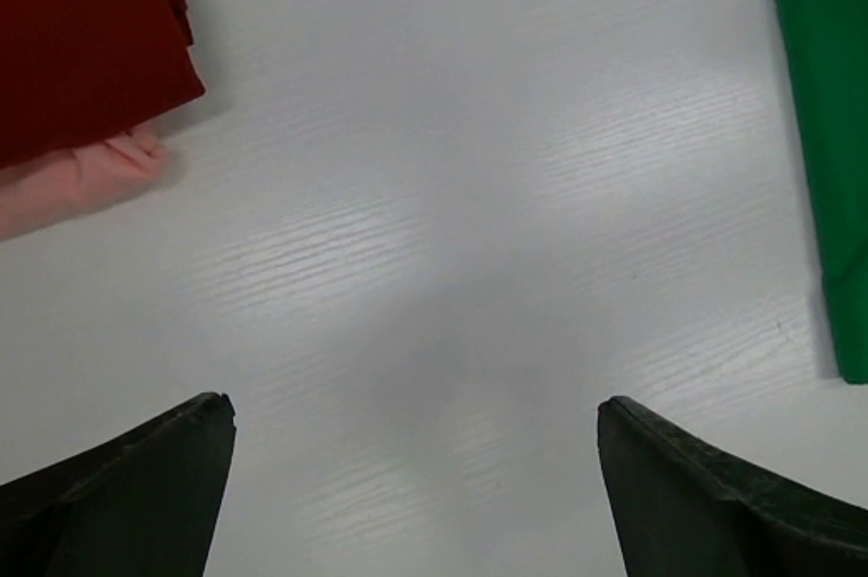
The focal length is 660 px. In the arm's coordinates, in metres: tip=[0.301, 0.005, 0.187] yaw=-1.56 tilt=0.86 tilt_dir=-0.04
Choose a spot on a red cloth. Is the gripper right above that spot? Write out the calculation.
Red cloth: pixel (46, 34)
Going straight down, the gripper lands at: (411, 353)
Offset right in the image ~ -0.140 m
Offset up in the image ~ 0.129 m
Image right, in the arm's axes = (cos(yaw), sin(yaw)) = (cos(-1.56), sin(-1.56)) = (0.011, -1.000)
Image up, in the arm's axes = (-sin(yaw), cos(yaw)) = (1.000, 0.011)
Move = offset right * image right + offset up * image up = -0.140 * (0.011, -1.000) + 0.129 * (1.000, 0.011) = (0.127, 0.141) m
Goal = tip + move = (0.301, 0.005) + (0.127, 0.141) = (0.428, 0.146) m
Length of the move = sqrt(0.127**2 + 0.141**2) = 0.190 m
Lined up (within 0.02 m)? 0.190 >= 0.02, so no
